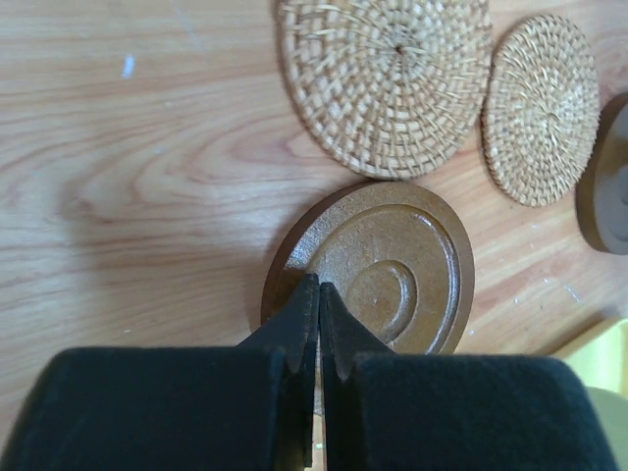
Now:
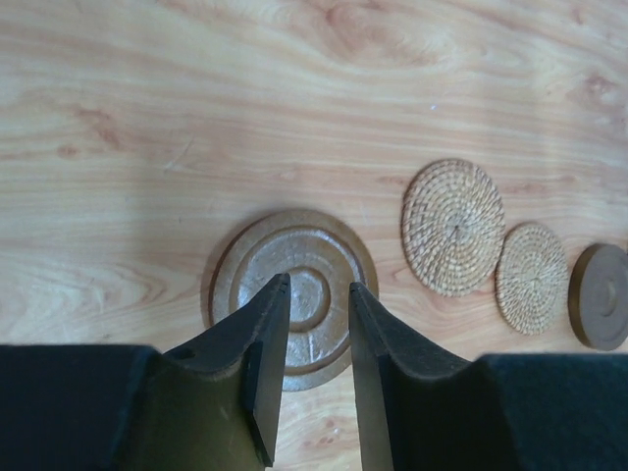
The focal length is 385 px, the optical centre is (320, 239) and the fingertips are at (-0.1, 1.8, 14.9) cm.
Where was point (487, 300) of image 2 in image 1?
[470, 164]
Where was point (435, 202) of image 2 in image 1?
[343, 5]
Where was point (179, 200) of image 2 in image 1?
out of view
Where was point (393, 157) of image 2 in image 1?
out of view
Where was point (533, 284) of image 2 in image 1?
[545, 124]
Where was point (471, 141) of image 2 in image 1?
out of view
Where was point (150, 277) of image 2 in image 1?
out of view
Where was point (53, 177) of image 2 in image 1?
out of view
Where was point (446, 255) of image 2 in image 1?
[388, 108]
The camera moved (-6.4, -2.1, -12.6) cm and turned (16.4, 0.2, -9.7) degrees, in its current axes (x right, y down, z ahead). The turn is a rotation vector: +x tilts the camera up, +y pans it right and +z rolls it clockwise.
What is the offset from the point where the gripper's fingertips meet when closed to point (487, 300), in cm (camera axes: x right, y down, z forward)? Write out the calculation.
Same point in image 1: (470, 164)
Lens distortion: small
Without the rotation = (470, 164) rotated by (-16.4, -0.2, 9.7) degrees = (469, 301)
Parallax in x = 469 - 487 = -18 px
Pixels from centre = 469 - 320 = 149 px
Depth = (focal length × move right - pixels from centre × move ahead) / parallax = (385 × (-6.4) - 149 × (-12.6)) / (-18) = (-2464 - (-1877.4)) / (-18) = -586.6 / (-18) = 32.6 cm
Right of the camera ≈ 14.3 cm
Down from the camera ≈ 5.3 cm
From the fingertips = (right, down, depth) - fingertips = (14.3, 5.3, 32.6) - (-0.1, 1.8, 14.9) = (14.4, 3.5, 17.7) cm
Would the fingertips close on that exact spot? no
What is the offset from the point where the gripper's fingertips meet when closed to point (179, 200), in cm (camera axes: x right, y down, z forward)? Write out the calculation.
Same point in image 1: out of view, so can't triangulate
Estimated depth ≈ 20.9 cm
Right of the camera = (x - centre x) × depth / focal length = (179 - 320) × 20.9 / 385 = -7.7 cm
Down from the camera = (y - centre y) × depth / focal length = (200 - 239) × 20.9 / 385 = -2.1 cm
From the fingertips = (right, down, depth) - fingertips = (-7.7, -2.1, 20.9) - (-0.1, 1.8, 14.9) = (-7.6, -3.9, 6.0) cm
Would the fingertips close on that exact spot? no
